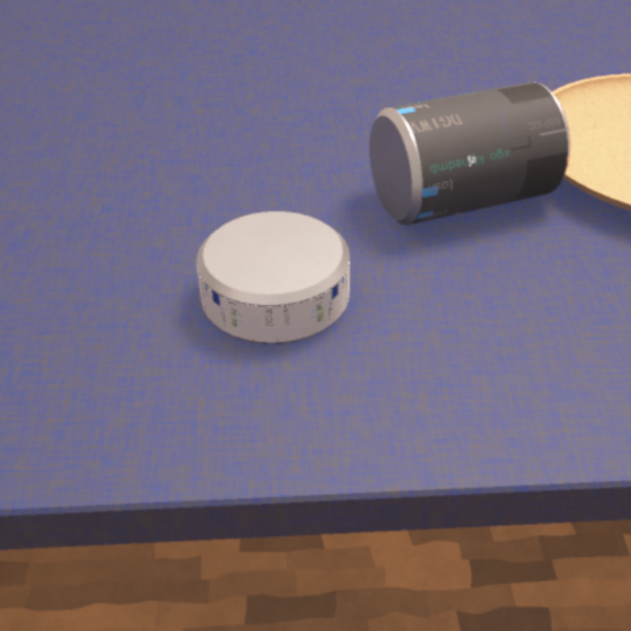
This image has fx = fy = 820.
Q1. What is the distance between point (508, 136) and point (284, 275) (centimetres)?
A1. 17.0 centimetres.

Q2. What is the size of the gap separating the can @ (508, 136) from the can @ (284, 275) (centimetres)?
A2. 5.4 centimetres.

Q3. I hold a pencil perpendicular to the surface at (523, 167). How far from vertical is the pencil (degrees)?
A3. 82°.

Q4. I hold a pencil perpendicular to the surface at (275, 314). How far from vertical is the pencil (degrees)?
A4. 90°.

